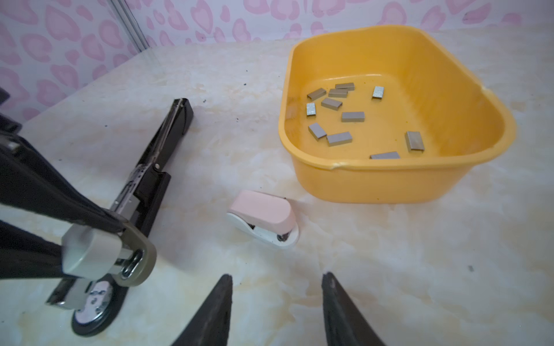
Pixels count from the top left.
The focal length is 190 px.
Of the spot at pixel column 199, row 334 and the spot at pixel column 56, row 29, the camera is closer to the spot at pixel column 199, row 334.
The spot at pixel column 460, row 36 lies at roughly 14 inches from the camera.
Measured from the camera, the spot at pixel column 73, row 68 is 22 inches away.
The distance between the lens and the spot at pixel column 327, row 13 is 18 inches.
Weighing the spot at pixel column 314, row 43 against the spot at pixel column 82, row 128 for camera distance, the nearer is the spot at pixel column 314, row 43.
